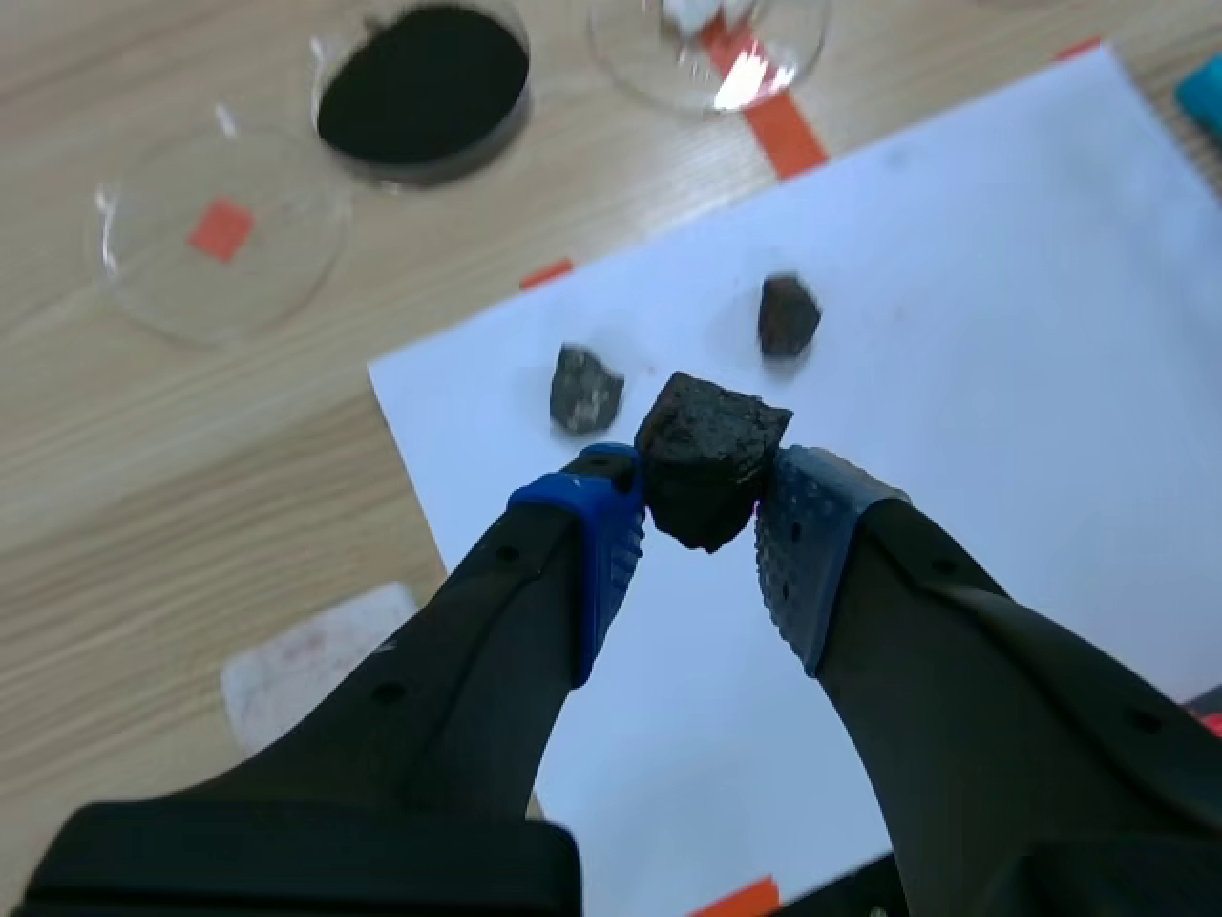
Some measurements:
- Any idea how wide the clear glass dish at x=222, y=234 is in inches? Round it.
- It measures about 4 inches.
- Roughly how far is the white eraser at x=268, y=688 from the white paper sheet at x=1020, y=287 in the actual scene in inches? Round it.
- roughly 11 inches
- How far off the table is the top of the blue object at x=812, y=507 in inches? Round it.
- It reaches 5 inches.
